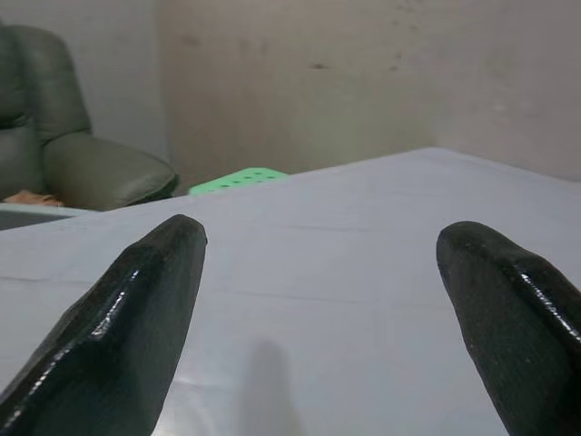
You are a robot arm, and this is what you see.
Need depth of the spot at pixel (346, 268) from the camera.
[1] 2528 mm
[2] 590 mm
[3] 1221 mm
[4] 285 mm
4
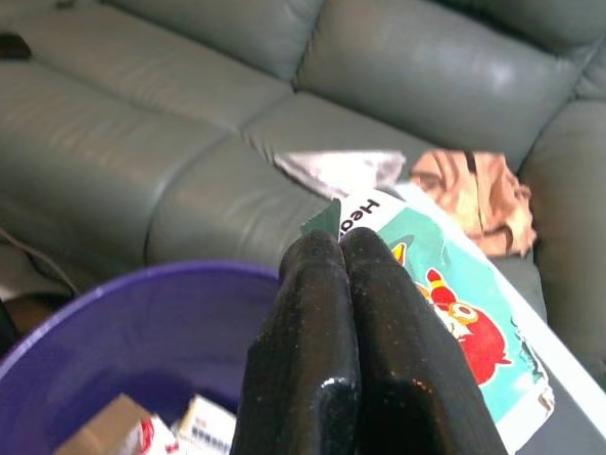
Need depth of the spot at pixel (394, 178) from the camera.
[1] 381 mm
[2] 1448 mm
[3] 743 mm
3
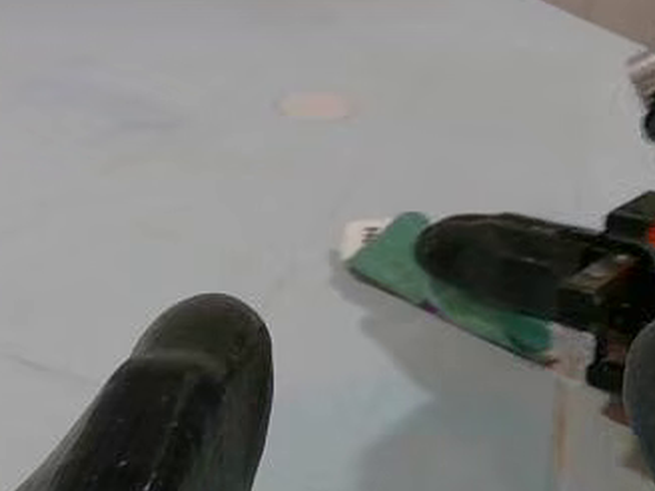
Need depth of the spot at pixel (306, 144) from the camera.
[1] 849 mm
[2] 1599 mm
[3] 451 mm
3
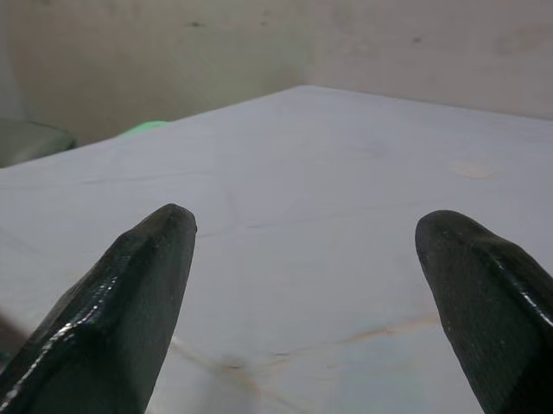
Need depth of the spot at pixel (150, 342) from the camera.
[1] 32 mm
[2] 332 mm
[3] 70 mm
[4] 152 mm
3
